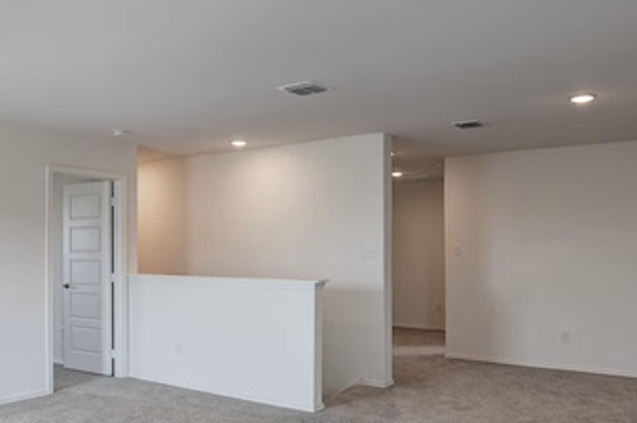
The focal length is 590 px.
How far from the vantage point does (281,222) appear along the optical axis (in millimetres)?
6296

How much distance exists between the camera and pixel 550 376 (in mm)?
6072

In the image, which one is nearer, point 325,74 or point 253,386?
point 325,74

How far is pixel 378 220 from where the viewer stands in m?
5.59

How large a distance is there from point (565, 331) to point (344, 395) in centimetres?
275

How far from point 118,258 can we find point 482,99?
388cm

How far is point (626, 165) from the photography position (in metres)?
6.23

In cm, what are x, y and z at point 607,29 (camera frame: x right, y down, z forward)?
(139, -87, 297)

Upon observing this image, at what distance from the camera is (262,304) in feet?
16.7

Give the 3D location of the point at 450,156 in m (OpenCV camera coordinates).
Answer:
(1.55, -0.64, 7.13)

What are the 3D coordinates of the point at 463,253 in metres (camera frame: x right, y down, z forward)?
(1.72, 0.51, 7.13)

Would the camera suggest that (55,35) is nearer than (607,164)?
Yes

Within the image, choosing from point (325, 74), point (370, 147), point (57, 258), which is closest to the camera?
point (325, 74)

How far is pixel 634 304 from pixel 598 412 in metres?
1.83

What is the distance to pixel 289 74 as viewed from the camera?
145 inches

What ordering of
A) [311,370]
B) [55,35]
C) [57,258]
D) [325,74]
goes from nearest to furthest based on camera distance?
[55,35]
[325,74]
[311,370]
[57,258]

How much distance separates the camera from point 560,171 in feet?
21.6

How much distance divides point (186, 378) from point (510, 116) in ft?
12.2

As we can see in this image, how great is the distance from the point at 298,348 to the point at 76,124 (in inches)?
106

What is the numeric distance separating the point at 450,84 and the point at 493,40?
0.83 metres

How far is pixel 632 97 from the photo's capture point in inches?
172

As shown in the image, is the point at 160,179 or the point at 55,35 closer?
the point at 55,35

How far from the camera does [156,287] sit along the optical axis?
19.2 ft
